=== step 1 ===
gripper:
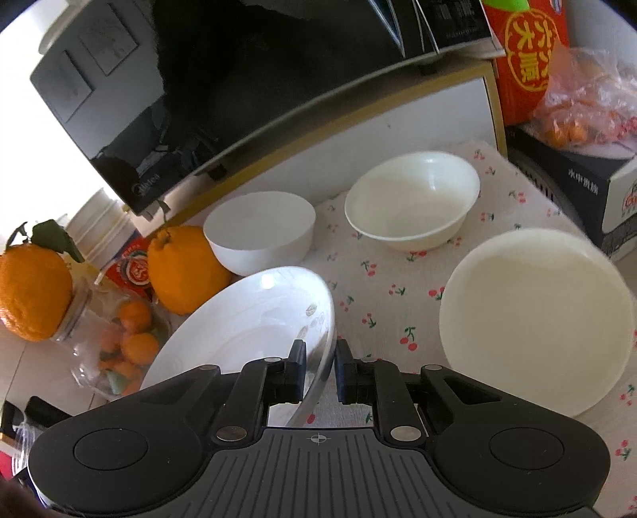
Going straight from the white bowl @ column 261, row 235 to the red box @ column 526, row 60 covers 20.7 in.
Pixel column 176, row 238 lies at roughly 11.0 in from the camera.
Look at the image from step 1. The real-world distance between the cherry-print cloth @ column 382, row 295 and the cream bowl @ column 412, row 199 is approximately 4.2 in.
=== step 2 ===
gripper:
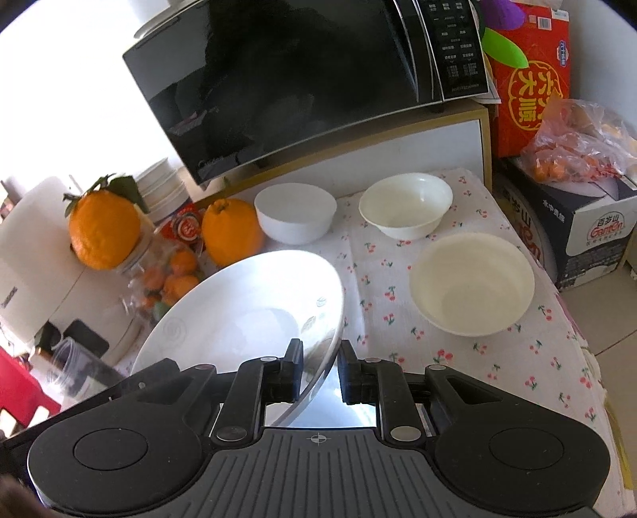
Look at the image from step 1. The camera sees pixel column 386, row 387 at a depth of 3.0 in.
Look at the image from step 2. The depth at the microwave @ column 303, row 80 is 12.4 in.
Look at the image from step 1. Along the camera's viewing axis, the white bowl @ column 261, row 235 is 11.2 in out.
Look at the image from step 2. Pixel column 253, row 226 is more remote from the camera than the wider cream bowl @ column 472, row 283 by 4.8 in.
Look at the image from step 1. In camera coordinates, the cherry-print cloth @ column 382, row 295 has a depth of 9.0 in.
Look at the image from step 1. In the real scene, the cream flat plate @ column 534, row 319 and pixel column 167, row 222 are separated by 16.3 in, point to point.
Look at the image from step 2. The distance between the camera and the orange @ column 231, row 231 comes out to 15.1 in.
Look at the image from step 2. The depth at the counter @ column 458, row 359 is 9.2 in.
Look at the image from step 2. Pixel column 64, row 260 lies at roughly 11.8 in from the camera.
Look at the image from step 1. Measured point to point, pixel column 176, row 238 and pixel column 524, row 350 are 12.4 in apart.
